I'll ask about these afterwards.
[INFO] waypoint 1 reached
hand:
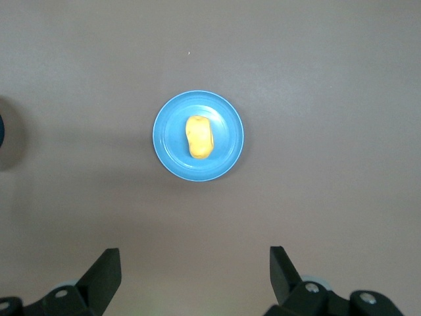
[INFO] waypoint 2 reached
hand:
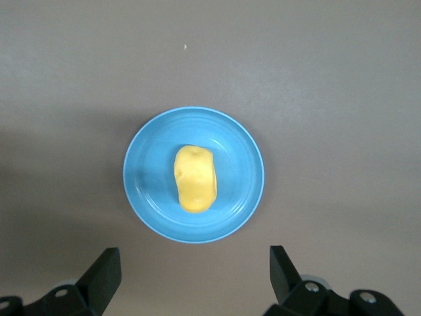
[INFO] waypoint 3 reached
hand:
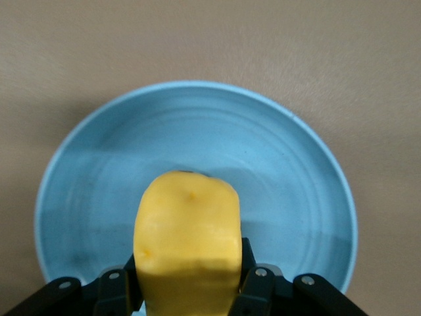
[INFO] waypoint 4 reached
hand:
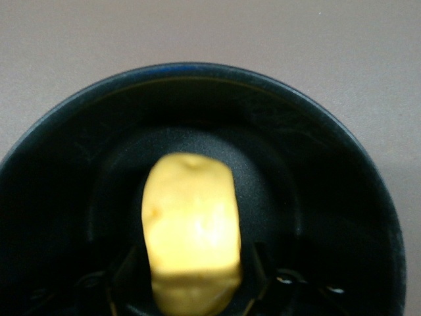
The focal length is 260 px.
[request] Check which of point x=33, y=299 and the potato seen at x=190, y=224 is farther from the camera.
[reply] The potato seen at x=190, y=224
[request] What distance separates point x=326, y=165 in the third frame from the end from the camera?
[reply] 36.4 centimetres
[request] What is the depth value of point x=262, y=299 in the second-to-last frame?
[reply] 9.1 centimetres
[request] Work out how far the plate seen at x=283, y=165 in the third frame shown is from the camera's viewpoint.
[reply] 15.2 centimetres
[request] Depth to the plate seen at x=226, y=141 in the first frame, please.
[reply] 55.8 centimetres
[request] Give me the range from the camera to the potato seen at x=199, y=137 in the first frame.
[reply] 51.3 centimetres
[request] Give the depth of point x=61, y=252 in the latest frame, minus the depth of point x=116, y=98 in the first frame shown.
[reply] -41.1 centimetres
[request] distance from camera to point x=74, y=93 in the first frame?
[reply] 56.0 centimetres
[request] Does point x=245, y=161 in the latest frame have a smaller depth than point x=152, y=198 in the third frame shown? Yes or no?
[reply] No
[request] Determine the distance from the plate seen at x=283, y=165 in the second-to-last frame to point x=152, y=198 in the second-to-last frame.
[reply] 7.8 centimetres
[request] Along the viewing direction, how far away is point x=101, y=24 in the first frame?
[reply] 53.3 centimetres
